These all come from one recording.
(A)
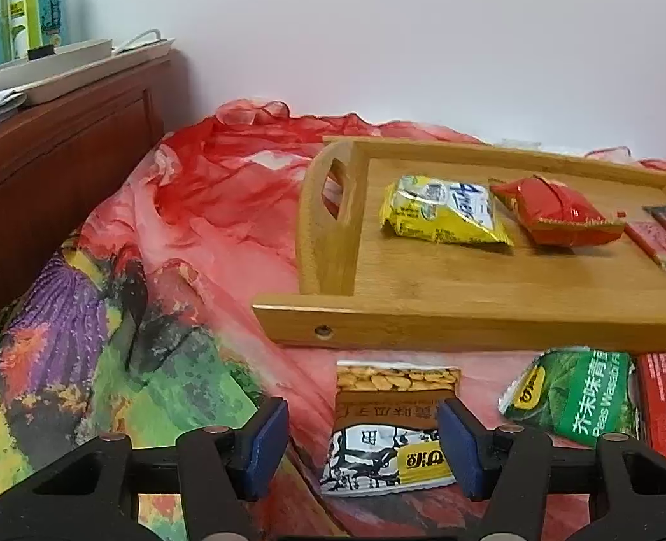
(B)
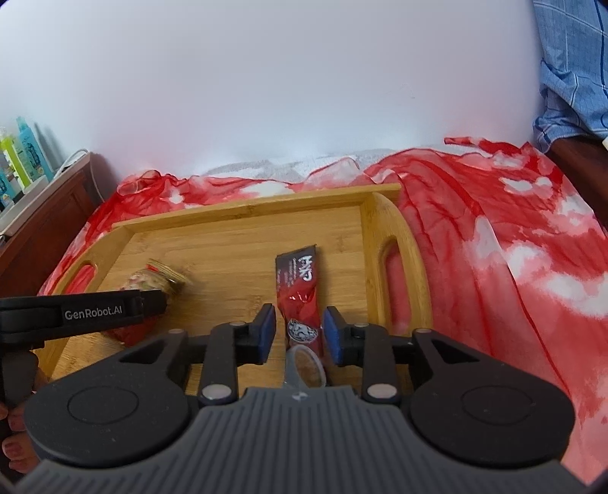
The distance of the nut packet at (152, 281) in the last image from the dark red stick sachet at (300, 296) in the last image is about 12.2 cm.
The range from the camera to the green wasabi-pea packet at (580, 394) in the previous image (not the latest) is 17.0 cm.
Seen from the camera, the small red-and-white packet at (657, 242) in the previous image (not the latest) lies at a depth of 28.1 cm.
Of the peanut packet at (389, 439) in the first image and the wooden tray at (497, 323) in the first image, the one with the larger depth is the wooden tray.
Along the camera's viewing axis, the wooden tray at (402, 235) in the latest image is 19.1 cm out.
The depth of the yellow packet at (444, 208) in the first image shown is 28.2 cm.
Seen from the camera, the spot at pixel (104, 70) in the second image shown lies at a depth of 40.2 cm.
